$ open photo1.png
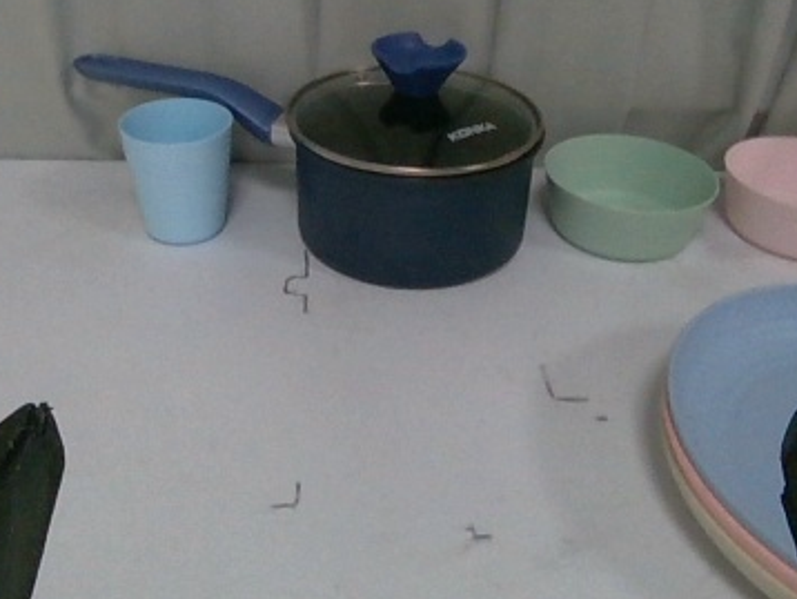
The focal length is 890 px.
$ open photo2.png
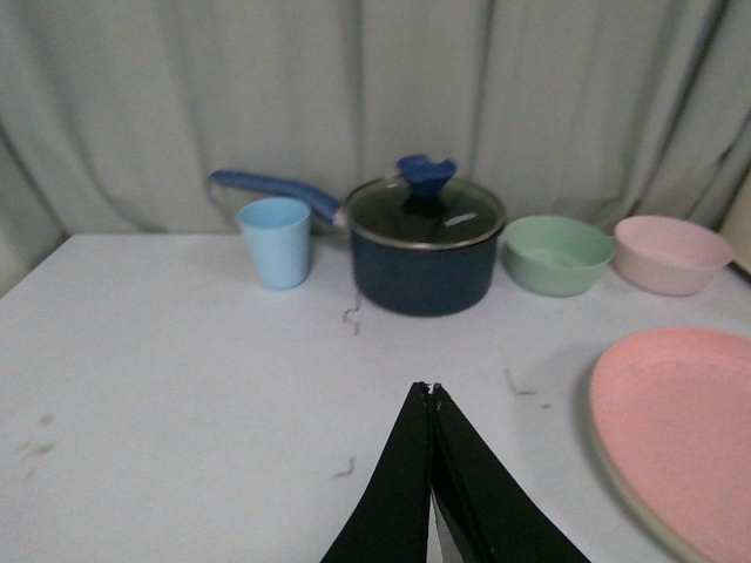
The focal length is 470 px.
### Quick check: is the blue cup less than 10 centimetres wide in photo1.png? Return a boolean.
true

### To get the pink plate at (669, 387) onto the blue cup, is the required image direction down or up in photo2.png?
up

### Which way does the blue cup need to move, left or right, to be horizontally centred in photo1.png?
right

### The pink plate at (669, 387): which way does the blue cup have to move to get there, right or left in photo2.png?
right

